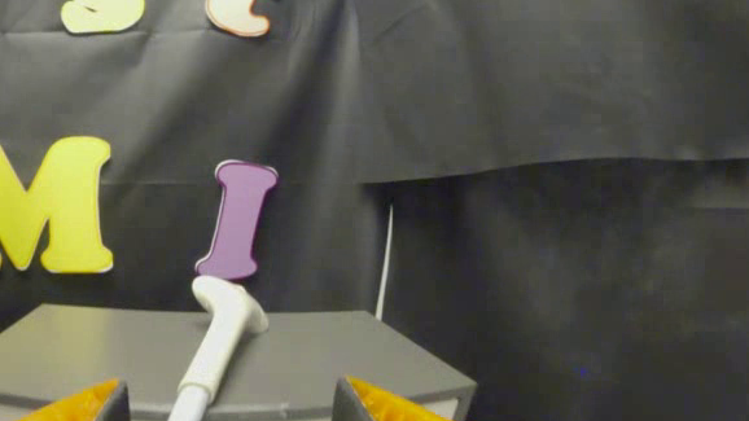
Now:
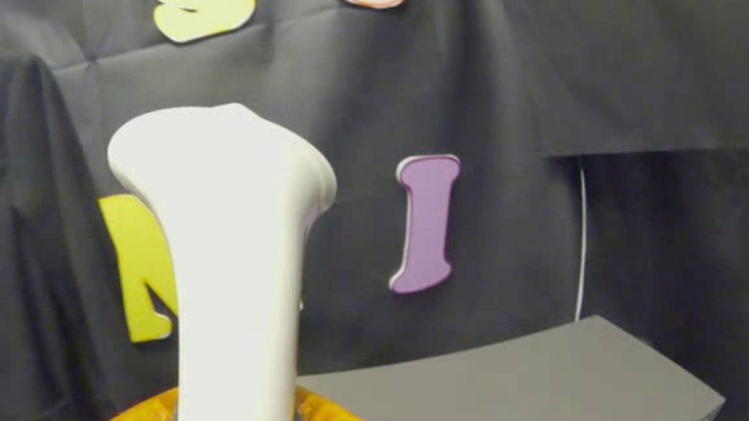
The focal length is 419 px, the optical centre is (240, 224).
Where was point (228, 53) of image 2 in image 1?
[107, 49]
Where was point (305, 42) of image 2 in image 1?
[170, 52]
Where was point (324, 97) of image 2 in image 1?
[171, 99]
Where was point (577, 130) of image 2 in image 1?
[385, 155]
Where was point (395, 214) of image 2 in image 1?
[209, 206]
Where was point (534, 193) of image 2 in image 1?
[344, 214]
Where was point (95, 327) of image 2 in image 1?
out of view
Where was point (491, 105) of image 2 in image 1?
[315, 128]
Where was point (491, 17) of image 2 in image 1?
[342, 57]
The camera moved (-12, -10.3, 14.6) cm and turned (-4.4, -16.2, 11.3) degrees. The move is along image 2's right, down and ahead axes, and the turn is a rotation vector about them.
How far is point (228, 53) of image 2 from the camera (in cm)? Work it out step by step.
Match in image 1: (107, 49)
Lens distortion: too large to triangulate
Estimated depth: about 69.0 cm
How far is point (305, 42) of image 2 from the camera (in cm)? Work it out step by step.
Match in image 1: (170, 52)
Lens distortion: too large to triangulate
Estimated depth: about 66.8 cm
